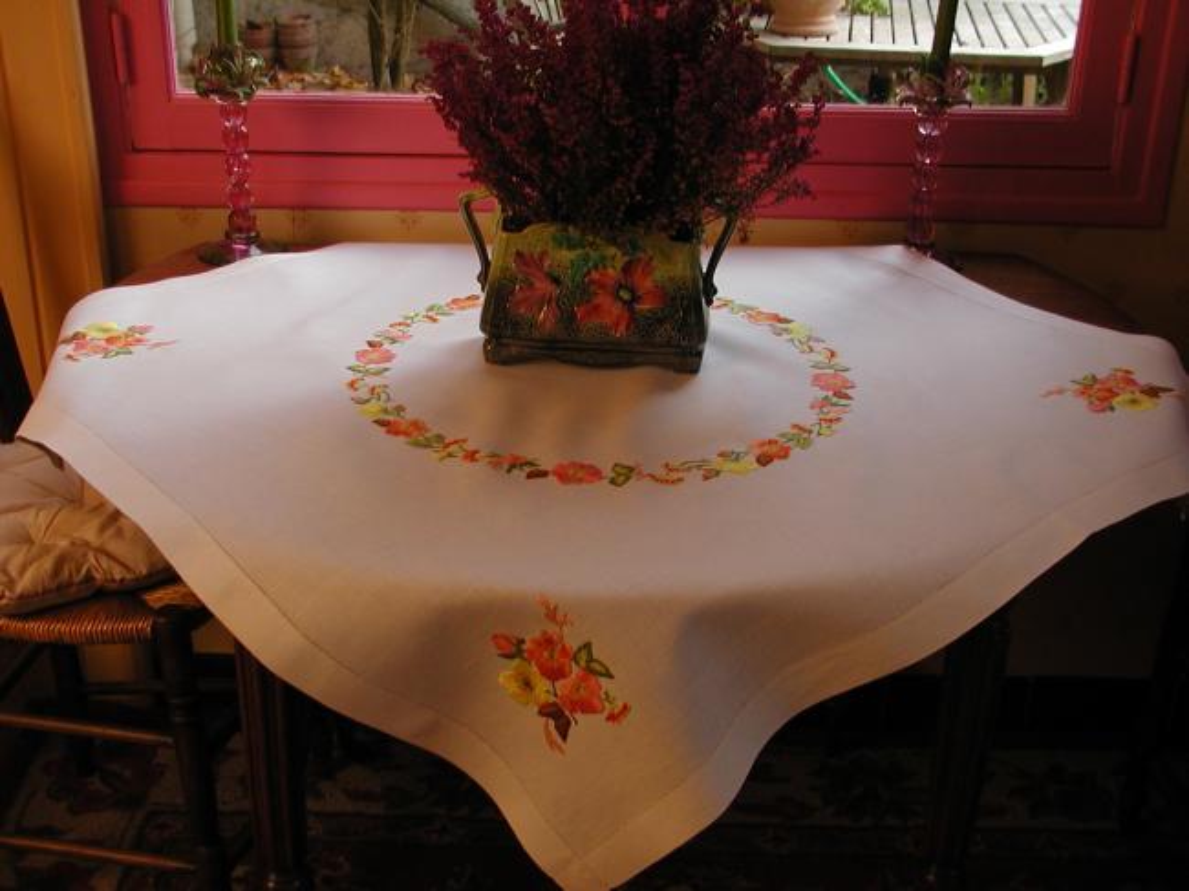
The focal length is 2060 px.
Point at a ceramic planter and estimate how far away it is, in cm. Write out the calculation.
Pixel: (593, 295)
Opposite edges: (480, 282), (706, 306)
Apparent size = √((706 − 480)² + (306 − 282)²) = 227 px
True size ≈ 21.4 cm
Depth = focal length × true size / apparent size = 2060 × 21.4 / 227 = 194.2 cm
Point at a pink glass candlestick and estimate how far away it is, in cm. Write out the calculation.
Pixel: (233, 101)
Opposite edges: (229, 44), (238, 258)
Apparent size = √((238 − 229)² + (258 − 44)²) = 214 px
True size ≈ 23.6 cm
Depth = focal length × true size / apparent size = 2060 × 23.6 / 214 = 227.2 cm
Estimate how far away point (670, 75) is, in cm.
184.2
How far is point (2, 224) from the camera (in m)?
2.376
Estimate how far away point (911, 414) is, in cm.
186.9
